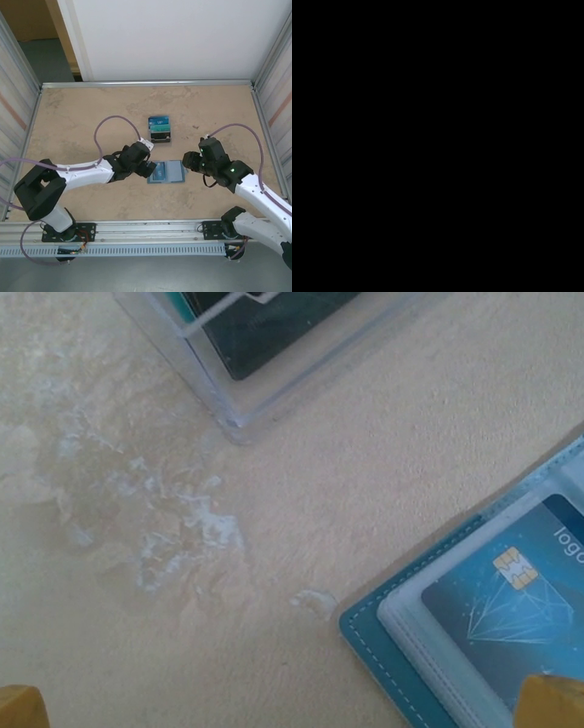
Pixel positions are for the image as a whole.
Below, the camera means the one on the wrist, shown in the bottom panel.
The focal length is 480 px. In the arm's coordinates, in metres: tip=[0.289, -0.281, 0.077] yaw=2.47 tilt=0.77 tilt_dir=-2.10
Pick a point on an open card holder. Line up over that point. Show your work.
Open card holder: pixel (368, 633)
Going straight down, the gripper lands at: (301, 692)
Gap right in the picture ≈ 0.023 m
Gap up in the picture ≈ 0.018 m
Picture right, in the arm's axes = (cos(yaw), sin(yaw)) = (cos(2.47), sin(2.47)) = (-0.783, 0.622)
Picture up, in the arm's axes = (-sin(yaw), cos(yaw)) = (-0.622, -0.783)
Move = gap right · picture right + gap up · picture up = 0.023 · (-0.783, 0.622) + 0.018 · (-0.622, -0.783) = (-0.029, 0.000) m
New position = tip + move = (0.289, -0.281) + (-0.029, 0.000) = (0.260, -0.281) m
Distance to move = √((-0.029)² + 0.000²) = 0.029 m
Lined up to begin with (within 0.02 m)? 0.029 ≥ 0.02, so no
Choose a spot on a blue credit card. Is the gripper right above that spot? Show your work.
Blue credit card: pixel (520, 606)
Going straight down, the gripper lands at: (301, 692)
Gap right in the picture ≈ 0.065 m
Gap up in the picture ≈ 0.025 m
Picture right, in the arm's axes = (cos(yaw), sin(yaw)) = (cos(2.47), sin(2.47)) = (-0.783, 0.622)
Picture up, in the arm's axes = (-sin(yaw), cos(yaw)) = (-0.622, -0.783)
Move = gap right · picture right + gap up · picture up = 0.065 · (-0.783, 0.622) + 0.025 · (-0.622, -0.783) = (-0.066, 0.021) m
New position = tip + move = (0.289, -0.281) + (-0.066, 0.021) = (0.223, -0.260) m
Distance to move = √((-0.066)² + 0.021²) = 0.069 m
Lined up (within 0.02 m)? 0.069 ≥ 0.02, so no
